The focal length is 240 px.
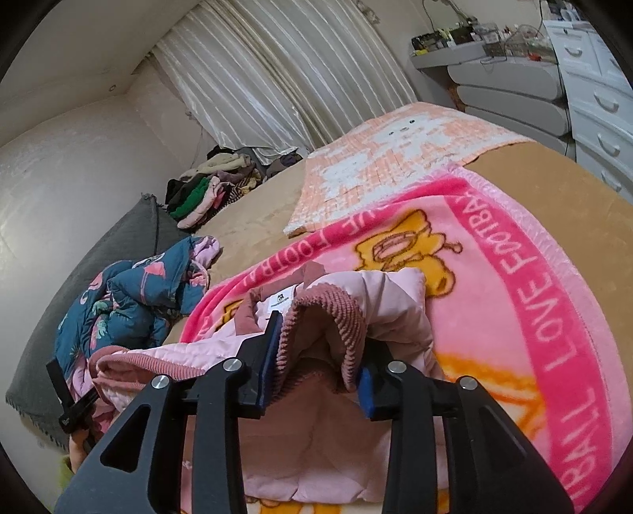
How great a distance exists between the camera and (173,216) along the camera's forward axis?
1991 millimetres

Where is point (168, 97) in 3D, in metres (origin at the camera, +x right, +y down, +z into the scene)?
(-1.758, -1.959, 2.033)

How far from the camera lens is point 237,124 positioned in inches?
88.95

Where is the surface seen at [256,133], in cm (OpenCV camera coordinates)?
(-64.1, -138.8, 235.3)

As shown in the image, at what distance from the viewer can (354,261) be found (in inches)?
19.12

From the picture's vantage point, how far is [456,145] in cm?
55.8

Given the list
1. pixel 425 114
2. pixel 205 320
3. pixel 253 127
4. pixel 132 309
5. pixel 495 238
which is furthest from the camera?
pixel 253 127

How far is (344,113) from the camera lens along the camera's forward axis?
7.141 feet

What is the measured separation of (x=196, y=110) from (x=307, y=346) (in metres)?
2.909

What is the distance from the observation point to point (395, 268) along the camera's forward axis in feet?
1.331

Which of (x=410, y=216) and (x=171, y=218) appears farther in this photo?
(x=171, y=218)

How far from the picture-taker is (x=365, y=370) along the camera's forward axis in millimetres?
77

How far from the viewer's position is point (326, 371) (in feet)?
0.300

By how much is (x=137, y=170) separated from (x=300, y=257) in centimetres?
252.0

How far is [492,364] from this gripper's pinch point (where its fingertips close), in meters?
0.230

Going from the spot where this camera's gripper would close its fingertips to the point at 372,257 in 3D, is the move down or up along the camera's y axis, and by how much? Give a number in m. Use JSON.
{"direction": "up", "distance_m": 0.040}

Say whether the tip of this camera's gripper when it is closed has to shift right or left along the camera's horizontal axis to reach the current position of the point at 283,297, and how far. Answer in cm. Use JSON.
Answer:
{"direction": "left", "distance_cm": 6.6}

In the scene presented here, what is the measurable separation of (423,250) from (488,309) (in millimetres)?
167

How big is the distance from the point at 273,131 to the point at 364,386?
2.732 meters

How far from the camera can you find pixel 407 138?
2.602 ft

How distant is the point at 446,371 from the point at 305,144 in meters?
2.512

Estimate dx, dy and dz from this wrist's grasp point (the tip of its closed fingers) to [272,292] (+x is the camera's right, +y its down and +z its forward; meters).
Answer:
(-0.096, 0.038, 0.411)

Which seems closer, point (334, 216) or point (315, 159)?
point (334, 216)

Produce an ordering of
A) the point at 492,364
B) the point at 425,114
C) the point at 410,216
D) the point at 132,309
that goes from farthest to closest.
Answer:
the point at 425,114 > the point at 132,309 > the point at 410,216 > the point at 492,364

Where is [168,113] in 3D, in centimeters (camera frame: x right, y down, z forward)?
(-178.1, -178.7, 216.3)

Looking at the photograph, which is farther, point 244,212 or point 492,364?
point 244,212

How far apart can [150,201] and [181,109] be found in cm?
128.6
